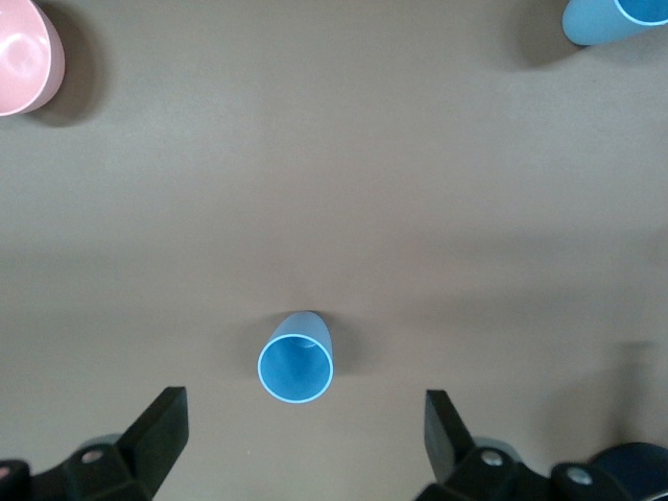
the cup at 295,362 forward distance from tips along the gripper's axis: 314 mm
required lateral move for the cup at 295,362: Left
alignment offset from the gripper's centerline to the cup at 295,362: 35 mm left; 111 mm down
